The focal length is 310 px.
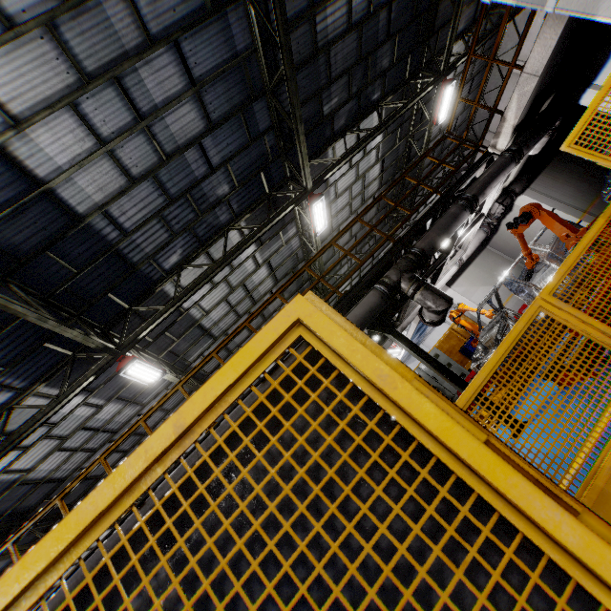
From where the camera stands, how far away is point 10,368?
24.8ft

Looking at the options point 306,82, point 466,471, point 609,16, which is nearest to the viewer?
point 466,471

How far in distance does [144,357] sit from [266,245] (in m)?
5.93

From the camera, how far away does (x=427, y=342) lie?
30328mm

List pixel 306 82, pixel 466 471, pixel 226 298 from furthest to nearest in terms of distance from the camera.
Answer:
pixel 226 298, pixel 306 82, pixel 466 471

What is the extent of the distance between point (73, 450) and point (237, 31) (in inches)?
546

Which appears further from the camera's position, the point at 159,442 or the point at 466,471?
the point at 159,442

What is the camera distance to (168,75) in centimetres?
635

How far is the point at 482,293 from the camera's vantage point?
14391 mm

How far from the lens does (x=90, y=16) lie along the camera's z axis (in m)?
5.06

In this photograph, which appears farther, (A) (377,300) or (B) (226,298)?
(B) (226,298)

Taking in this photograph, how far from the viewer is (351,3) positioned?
27.4ft

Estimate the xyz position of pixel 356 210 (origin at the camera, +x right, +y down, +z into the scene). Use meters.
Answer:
(2.62, -4.88, 15.68)

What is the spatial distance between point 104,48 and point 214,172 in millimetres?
3287

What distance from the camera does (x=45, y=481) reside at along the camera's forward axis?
10.9 metres

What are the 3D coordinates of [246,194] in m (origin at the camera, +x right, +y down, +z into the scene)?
(-1.88, -3.57, 9.80)

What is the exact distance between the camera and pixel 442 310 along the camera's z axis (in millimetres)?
6121

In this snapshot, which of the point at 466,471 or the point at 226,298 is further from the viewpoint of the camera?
the point at 226,298

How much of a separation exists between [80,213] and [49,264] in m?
1.39

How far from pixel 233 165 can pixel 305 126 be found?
2.92 meters

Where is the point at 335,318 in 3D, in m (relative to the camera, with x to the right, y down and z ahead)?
(0.09, 0.04, 0.92)

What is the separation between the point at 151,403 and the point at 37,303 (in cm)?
722

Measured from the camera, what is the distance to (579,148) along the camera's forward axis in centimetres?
352
